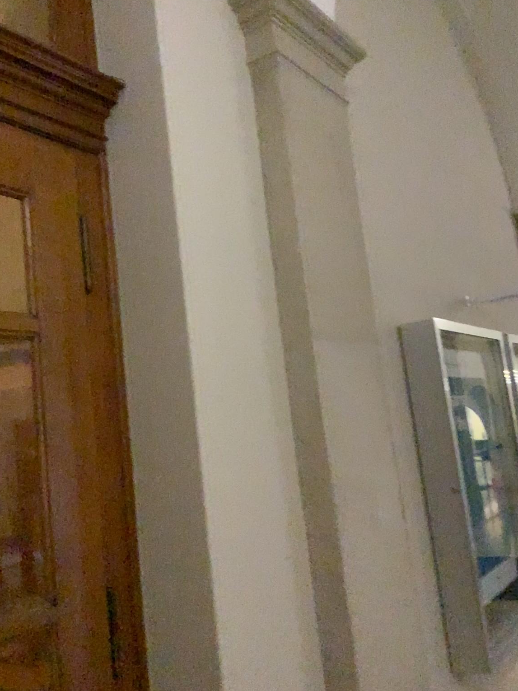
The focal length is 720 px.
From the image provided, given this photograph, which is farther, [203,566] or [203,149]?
[203,149]

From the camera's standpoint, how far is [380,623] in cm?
239

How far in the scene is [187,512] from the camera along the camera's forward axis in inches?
75.6

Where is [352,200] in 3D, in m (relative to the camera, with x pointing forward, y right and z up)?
(2.82, 0.37, 0.57)

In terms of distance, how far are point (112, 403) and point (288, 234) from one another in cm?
80

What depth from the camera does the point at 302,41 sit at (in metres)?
2.58

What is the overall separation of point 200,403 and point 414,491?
57.7 inches

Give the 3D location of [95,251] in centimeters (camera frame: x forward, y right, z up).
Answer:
(208, -48, 27)

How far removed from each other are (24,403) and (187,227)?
143 centimetres

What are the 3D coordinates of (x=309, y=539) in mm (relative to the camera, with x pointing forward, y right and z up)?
(2276, 156, -602)

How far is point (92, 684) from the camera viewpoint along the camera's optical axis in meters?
1.82

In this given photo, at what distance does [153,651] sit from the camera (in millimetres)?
1952

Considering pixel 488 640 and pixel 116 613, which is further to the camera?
pixel 488 640

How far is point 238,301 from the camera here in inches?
86.9

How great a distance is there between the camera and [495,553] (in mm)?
3816

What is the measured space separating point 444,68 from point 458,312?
1.90m

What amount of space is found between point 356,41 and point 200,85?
1.63m

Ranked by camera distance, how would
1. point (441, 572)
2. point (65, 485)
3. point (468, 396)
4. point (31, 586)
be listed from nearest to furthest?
point (65, 485) → point (31, 586) → point (441, 572) → point (468, 396)

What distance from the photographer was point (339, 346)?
97.3 inches

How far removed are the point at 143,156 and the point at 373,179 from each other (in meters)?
1.56

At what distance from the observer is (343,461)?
236 cm

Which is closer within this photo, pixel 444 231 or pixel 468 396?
pixel 468 396

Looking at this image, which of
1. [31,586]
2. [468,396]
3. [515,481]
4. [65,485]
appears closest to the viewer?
[65,485]
